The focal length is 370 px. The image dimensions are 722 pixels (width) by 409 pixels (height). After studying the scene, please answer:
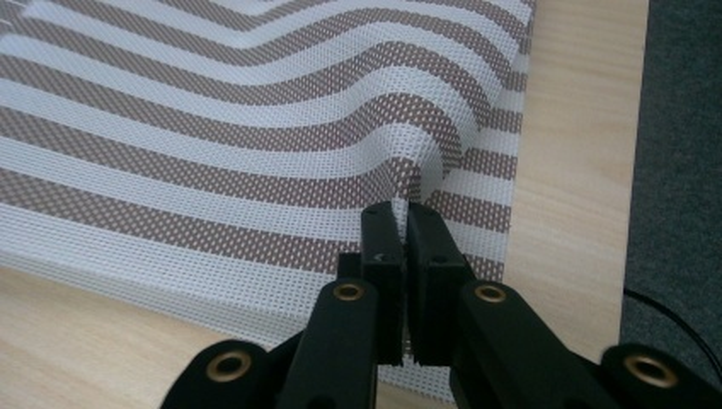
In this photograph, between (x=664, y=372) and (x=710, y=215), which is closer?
(x=664, y=372)

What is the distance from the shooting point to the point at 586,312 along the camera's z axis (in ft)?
0.41

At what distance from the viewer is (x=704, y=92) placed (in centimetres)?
110.5

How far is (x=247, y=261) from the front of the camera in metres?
0.12

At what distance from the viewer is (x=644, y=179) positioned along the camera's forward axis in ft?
3.25

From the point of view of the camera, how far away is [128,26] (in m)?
0.18

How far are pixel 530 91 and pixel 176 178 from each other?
15.4 centimetres

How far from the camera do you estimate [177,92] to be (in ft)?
0.56

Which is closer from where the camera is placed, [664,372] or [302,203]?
[664,372]

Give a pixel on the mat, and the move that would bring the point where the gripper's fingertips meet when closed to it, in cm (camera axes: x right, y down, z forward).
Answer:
(212, 128), offset (-7.3, -3.9, 4.8)

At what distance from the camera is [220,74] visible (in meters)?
0.17

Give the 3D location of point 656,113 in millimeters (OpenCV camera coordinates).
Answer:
(871, -267, 1080)

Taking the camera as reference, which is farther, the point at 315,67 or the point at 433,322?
the point at 315,67

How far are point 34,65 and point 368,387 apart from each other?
21.9 cm

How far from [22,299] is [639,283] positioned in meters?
1.10

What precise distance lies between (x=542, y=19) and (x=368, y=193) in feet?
0.44

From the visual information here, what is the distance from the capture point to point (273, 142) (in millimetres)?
156

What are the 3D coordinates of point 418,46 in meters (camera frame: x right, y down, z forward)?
(0.021, -0.059, 0.137)
